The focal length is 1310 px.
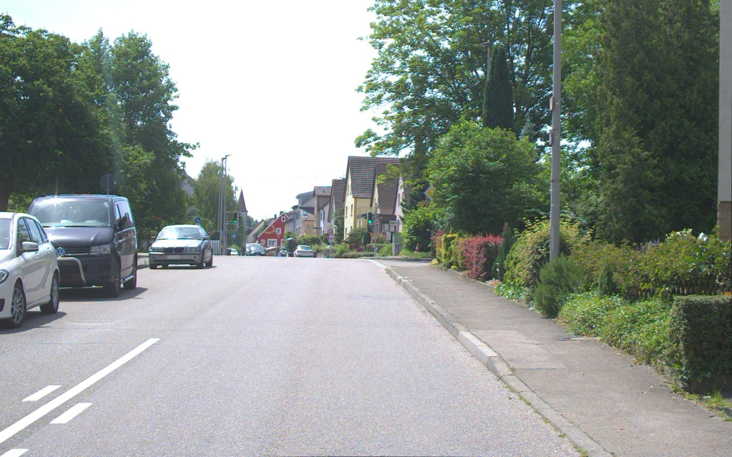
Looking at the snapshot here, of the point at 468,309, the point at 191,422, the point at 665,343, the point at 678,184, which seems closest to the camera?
the point at 191,422

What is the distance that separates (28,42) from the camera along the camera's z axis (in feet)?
185

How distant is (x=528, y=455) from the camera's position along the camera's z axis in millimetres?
8189

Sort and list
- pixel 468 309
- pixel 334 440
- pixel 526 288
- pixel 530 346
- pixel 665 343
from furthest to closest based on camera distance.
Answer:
pixel 526 288
pixel 468 309
pixel 530 346
pixel 665 343
pixel 334 440

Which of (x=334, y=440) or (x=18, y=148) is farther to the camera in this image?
(x=18, y=148)

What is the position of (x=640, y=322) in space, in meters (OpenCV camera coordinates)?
(2.92, 1.03, 13.79)

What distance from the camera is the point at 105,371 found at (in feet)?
40.4

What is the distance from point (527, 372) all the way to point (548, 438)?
3412mm

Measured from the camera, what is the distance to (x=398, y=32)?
2603 inches

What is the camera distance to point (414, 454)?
8.19m

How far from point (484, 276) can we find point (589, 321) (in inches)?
500

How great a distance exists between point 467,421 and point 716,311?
302 centimetres

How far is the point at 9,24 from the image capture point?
182ft

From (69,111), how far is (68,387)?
4305 centimetres

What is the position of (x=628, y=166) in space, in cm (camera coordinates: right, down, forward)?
(859, -184, 4233)

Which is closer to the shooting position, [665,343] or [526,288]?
[665,343]

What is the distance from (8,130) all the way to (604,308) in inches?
1575

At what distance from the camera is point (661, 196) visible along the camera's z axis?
41.7 meters

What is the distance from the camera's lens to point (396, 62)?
6551cm

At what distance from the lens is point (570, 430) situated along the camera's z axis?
29.7ft

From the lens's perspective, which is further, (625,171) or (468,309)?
(625,171)

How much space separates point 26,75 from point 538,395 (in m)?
44.7

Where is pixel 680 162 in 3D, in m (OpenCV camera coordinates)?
(10.73, -2.05, 44.16)
